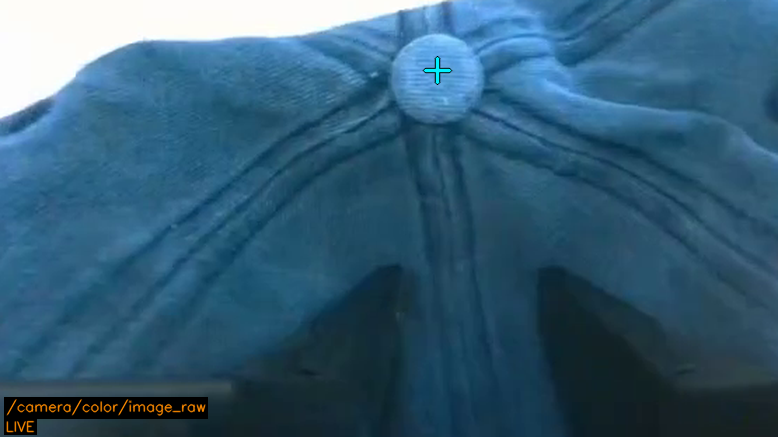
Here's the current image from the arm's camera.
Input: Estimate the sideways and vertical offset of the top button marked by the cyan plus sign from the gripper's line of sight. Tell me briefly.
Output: Shift it 0.4 inches left and 1.9 inches up.
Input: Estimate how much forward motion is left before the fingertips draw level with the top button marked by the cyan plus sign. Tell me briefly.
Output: 0.4 inches or so.
